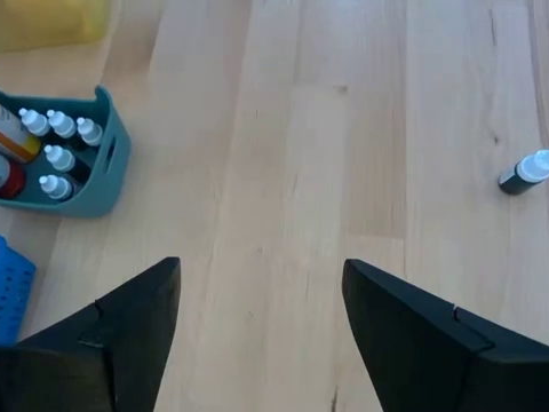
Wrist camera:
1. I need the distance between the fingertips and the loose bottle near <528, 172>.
23.2 cm.
